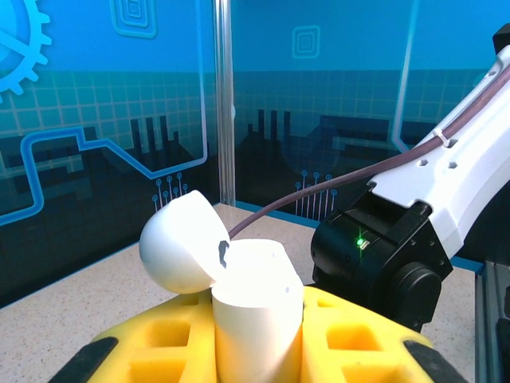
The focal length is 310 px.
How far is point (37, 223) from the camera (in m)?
0.600
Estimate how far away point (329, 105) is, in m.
0.795
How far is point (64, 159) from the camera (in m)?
0.619
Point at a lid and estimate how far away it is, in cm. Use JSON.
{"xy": [179, 251], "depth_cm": 6.3}
